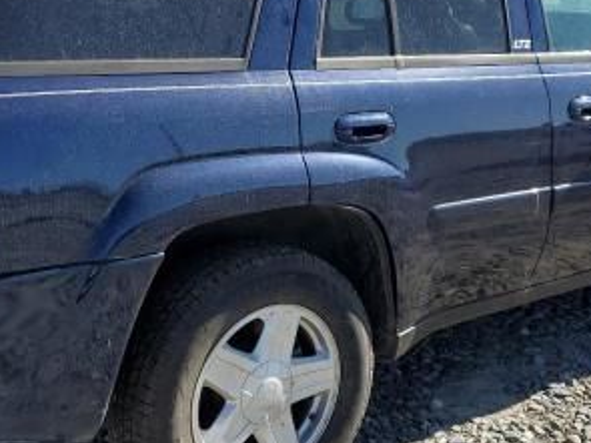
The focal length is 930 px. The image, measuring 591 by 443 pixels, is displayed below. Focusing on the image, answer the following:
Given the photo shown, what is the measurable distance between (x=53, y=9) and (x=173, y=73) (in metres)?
0.34

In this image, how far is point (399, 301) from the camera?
3.00 metres

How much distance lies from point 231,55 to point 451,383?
1795 mm

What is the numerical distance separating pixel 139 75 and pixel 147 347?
718mm

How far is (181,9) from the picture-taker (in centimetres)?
251

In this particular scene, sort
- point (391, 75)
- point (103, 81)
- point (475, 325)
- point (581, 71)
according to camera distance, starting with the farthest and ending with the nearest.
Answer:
point (475, 325) > point (581, 71) > point (391, 75) > point (103, 81)

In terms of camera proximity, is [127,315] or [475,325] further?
[475,325]

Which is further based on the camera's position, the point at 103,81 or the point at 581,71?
the point at 581,71

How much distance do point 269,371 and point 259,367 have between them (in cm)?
4

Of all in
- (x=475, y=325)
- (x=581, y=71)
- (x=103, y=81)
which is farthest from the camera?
(x=475, y=325)

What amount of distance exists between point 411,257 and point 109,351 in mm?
1019

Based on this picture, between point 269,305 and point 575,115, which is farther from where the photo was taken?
point 575,115

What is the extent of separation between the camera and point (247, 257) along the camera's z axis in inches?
103

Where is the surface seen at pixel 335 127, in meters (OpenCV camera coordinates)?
(0.12, -0.27, 2.70)

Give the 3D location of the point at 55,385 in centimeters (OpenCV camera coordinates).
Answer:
(-59, 40, 237)

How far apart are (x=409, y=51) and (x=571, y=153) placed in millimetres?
788

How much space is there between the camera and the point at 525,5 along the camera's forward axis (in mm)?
3296

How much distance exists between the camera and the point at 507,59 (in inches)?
126

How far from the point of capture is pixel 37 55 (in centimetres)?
229

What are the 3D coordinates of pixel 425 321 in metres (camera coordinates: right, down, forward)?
(0.44, 0.34, 3.17)

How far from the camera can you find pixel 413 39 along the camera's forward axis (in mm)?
2985

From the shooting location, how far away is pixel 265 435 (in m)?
2.78

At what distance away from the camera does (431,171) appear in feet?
9.60
